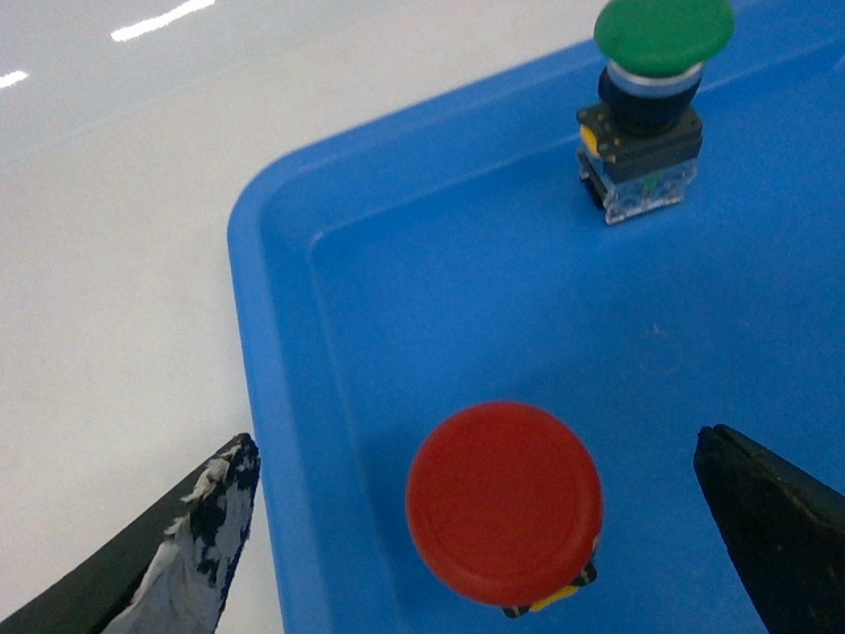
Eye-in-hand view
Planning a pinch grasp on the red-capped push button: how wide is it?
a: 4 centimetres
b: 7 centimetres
a
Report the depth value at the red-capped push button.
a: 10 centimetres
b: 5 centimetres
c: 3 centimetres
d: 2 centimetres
a
